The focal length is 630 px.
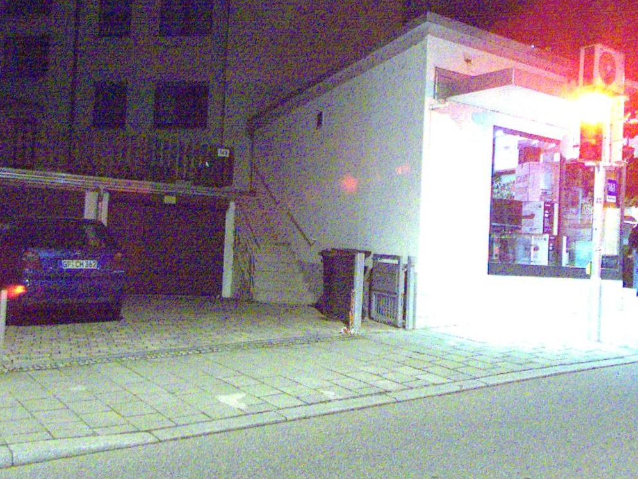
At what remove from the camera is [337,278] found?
1004 centimetres

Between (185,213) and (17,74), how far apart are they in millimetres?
8965

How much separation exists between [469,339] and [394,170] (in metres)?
2.73

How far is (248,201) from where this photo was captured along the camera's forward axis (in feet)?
52.0

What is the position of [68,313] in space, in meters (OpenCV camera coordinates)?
(-3.49, 1.01, 8.41)

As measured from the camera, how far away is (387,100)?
10.1 meters

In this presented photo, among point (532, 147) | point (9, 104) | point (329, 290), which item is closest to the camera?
point (329, 290)

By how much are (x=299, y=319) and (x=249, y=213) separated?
6.52 m

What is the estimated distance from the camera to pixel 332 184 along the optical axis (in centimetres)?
1185

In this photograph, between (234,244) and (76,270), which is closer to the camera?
(76,270)

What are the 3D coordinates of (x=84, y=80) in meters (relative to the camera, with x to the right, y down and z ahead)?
(-7.10, -4.66, 18.21)

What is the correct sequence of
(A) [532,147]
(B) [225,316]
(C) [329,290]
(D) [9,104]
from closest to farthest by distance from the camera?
1. (B) [225,316]
2. (C) [329,290]
3. (A) [532,147]
4. (D) [9,104]

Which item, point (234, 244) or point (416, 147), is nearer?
point (416, 147)

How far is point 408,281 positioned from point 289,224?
4.95 meters

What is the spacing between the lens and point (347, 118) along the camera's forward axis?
11331 mm

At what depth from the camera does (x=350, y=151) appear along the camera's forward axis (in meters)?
11.2

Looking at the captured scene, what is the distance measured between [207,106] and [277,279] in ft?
24.1

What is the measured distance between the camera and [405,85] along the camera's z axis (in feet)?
31.7

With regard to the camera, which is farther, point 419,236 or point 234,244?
point 234,244

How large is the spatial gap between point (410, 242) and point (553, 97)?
109 inches

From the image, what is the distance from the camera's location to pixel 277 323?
865 cm

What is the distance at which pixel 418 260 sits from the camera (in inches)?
367

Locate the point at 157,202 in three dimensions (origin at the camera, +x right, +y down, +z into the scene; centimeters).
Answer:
(-339, -76, 1293)
